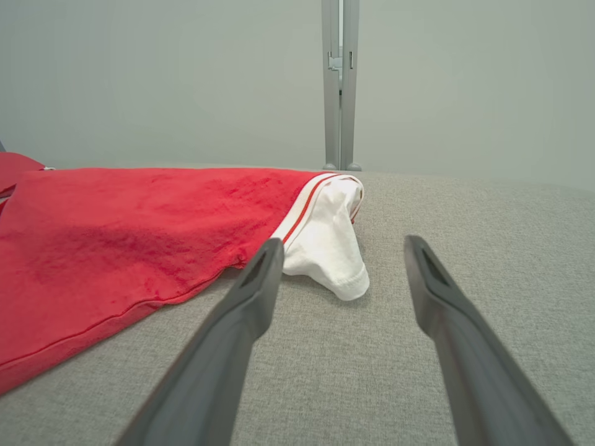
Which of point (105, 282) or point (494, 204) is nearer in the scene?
point (105, 282)

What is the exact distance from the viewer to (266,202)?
254 millimetres

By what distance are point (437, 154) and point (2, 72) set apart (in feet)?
3.579

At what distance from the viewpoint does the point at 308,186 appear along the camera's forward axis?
23.7 centimetres

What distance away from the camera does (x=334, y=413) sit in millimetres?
168

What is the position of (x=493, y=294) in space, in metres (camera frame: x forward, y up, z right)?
(0.222, -0.057, 0.154)

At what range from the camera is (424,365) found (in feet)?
0.601

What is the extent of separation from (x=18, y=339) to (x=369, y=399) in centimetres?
22.9

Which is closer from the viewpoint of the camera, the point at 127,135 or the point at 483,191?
the point at 483,191

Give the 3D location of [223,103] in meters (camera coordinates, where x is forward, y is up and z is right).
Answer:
(0.718, 0.277, -0.170)

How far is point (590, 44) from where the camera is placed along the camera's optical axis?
0.499 metres

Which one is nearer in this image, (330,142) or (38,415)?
(38,415)

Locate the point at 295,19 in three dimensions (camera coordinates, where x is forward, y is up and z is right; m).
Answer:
(0.598, 0.405, -0.005)

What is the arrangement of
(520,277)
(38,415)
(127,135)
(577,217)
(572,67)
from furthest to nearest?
(127,135), (572,67), (577,217), (520,277), (38,415)

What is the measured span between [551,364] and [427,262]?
0.558 ft

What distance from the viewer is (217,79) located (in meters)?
0.694

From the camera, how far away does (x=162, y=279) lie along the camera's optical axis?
240 mm

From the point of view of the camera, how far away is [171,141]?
79.8cm

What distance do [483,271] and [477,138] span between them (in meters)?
0.513

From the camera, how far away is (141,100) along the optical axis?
29.87 inches

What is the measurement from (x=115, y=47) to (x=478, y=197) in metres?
0.811

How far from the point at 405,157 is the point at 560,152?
349 millimetres

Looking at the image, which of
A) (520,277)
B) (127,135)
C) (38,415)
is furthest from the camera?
(127,135)
